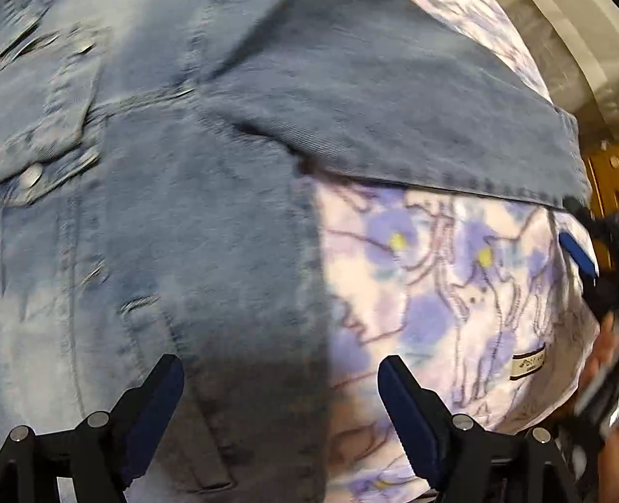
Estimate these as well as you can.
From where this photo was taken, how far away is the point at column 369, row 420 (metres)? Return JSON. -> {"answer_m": 0.158}
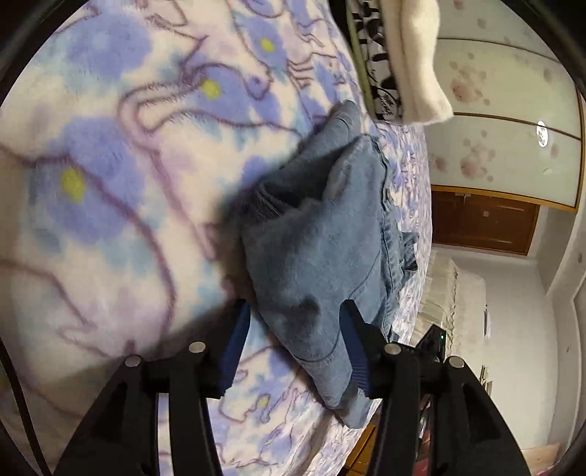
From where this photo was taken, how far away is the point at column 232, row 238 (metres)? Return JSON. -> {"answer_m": 0.105}
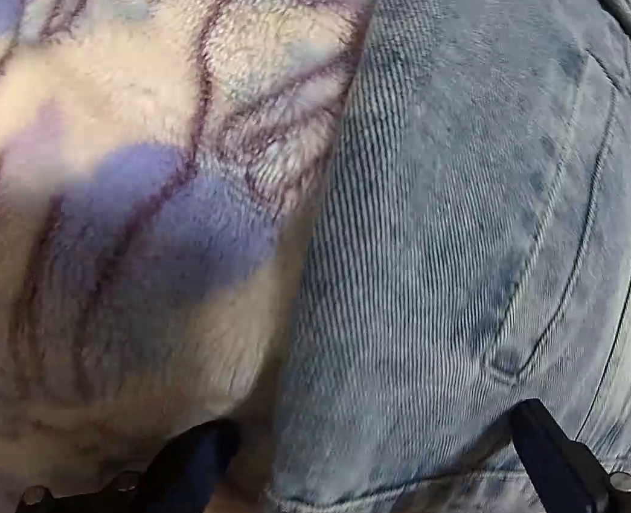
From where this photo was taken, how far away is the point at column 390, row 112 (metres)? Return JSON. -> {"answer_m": 0.078}
